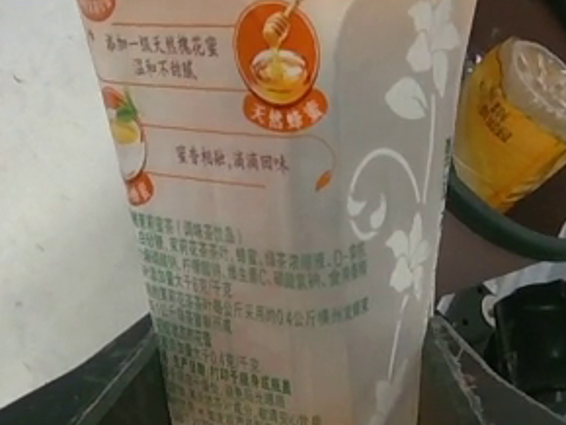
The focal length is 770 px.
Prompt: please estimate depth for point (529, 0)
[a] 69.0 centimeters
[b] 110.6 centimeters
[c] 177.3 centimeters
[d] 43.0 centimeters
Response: d

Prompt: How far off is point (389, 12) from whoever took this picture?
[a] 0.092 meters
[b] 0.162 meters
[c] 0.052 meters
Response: a

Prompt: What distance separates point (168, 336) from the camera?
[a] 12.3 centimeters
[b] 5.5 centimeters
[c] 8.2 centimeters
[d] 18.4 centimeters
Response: a

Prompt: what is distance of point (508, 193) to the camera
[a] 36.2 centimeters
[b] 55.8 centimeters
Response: a

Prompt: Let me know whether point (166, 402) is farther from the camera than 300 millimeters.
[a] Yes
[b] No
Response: b

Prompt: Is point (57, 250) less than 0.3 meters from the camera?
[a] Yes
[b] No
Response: b

